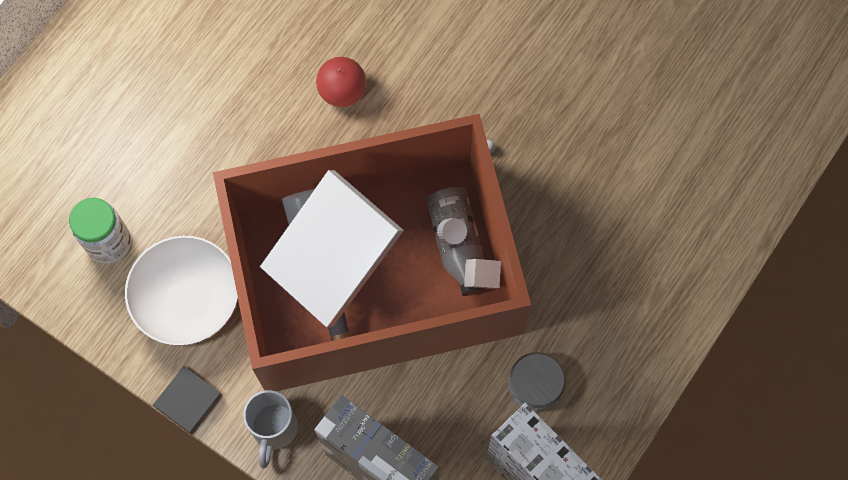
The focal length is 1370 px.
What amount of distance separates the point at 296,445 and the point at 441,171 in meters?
0.486

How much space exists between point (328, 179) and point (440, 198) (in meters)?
0.222

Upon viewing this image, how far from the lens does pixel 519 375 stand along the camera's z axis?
2.038 m

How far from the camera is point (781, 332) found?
9.230 ft

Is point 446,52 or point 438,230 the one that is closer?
point 438,230

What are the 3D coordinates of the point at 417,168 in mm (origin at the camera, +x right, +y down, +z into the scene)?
(-10, -111, 2137)

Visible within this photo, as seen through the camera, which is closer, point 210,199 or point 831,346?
point 210,199

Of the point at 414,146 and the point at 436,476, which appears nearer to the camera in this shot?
the point at 436,476

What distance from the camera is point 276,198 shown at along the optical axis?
2117 millimetres

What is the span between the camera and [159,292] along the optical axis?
2111 millimetres

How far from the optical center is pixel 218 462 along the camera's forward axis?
2.737 metres

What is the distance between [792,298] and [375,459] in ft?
4.342

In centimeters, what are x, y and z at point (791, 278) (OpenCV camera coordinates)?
(76.2, 8.0, 284.9)

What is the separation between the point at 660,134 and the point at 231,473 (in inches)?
44.32

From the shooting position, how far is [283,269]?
1.973 m

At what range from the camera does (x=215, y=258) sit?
210.3cm

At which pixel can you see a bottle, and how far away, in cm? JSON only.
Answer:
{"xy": [465, 249], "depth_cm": 206.7}

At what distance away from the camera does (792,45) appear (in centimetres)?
224.1
